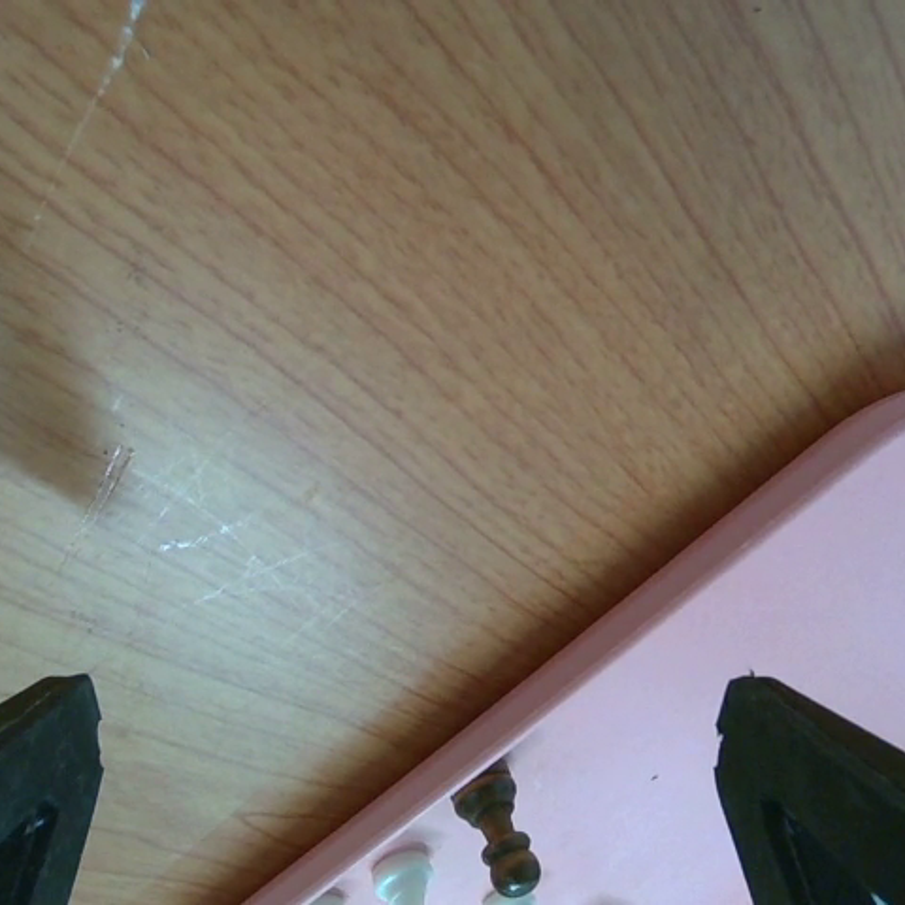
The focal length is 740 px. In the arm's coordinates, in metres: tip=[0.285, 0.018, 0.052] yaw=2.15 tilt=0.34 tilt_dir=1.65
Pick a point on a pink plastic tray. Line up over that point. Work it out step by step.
Pink plastic tray: at (856, 583)
Where the gripper would land: (341, 531)
Gap right in the image ≈ 0.124 m
Gap up in the image ≈ -0.043 m
Image right, in the arm's axes = (cos(yaw), sin(yaw)) = (cos(2.15), sin(2.15)) = (-0.547, 0.837)
Image up, in the arm's axes = (-sin(yaw), cos(yaw)) = (-0.837, -0.547)
Move = gap right × image right + gap up × image up = 0.124 × (-0.547, 0.837) + (-0.043) × (-0.837, -0.547) = (-0.032, 0.127) m
New position = tip + move = (0.285, 0.018) + (-0.032, 0.127) = (0.253, 0.145) m
Length of the move = √((-0.032)² + 0.127²) = 0.131 m
Lined up before the move (within 0.02 m)? 0.131 ≥ 0.02, so no
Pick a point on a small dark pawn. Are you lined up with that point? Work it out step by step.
Small dark pawn: at (483, 802)
Where the gripper would land: (341, 531)
Gap right in the image ≈ 0.026 m
Gap up in the image ≈ -0.078 m
Image right, in the arm's axes = (cos(yaw), sin(yaw)) = (cos(2.15), sin(2.15)) = (-0.547, 0.837)
Image up, in the arm's axes = (-sin(yaw), cos(yaw)) = (-0.837, -0.547)
Move = gap right × image right + gap up × image up = 0.026 × (-0.547, 0.837) + (-0.078) × (-0.837, -0.547) = (0.051, 0.064) m
New position = tip + move = (0.285, 0.018) + (0.051, 0.064) = (0.336, 0.082) m
Length of the move = √(0.051² + 0.064²) = 0.082 m
Lined up (within 0.02 m)? 0.082 ≥ 0.02, so no
